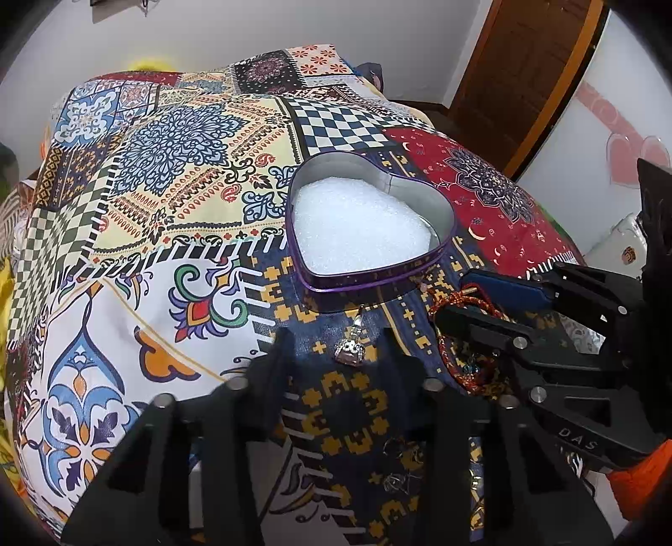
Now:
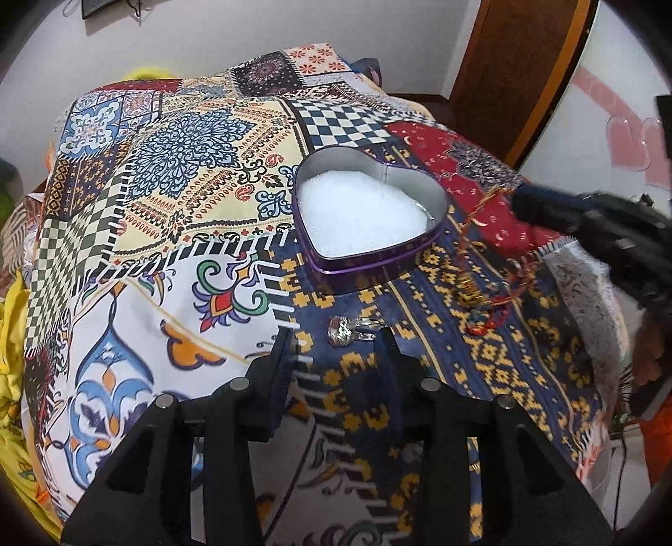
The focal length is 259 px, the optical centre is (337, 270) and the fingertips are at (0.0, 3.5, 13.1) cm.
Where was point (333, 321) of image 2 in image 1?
[316, 337]
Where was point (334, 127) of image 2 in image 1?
[331, 128]
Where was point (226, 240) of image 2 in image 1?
[207, 243]
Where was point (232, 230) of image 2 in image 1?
[215, 233]
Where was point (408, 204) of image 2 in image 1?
[411, 219]
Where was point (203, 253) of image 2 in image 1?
[182, 256]
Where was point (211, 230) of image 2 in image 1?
[192, 232]
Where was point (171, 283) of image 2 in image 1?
[148, 287]
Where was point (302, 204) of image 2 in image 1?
[297, 212]
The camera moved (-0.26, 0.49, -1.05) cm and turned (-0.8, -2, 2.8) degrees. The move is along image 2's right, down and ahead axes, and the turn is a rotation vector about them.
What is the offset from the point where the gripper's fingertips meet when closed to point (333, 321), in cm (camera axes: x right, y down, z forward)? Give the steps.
Same point in image 1: (316, 337)
Lens distortion: too large to triangulate
Depth by eye ≈ 13.8 cm
Right of the camera = (x - centre x) * depth / focal length = (333 - 337) * 13.8 / 259 = -0.2 cm
Down from the camera = (y - centre y) * depth / focal length = (321 - 270) * 13.8 / 259 = 2.7 cm
Offset = (right, down, depth) - fingertips = (-0.2, 2.7, 13.8) - (0.0, 3.5, 13.1) = (-0.2, -0.8, 0.7) cm
Would the fingertips close on that exact spot? maybe
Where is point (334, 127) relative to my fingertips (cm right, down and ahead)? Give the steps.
Same point in image 1: (331, 128)
Lens distortion: too large to triangulate
Depth by eye ≈ 23.4 cm
Right of the camera ≈ -0.2 cm
Down from the camera ≈ -14.6 cm
Offset = (right, down, depth) - fingertips = (-0.2, -14.6, 23.4) - (0.0, 3.5, 13.1) = (-0.2, -18.1, 10.3) cm
Would the fingertips close on that exact spot? no
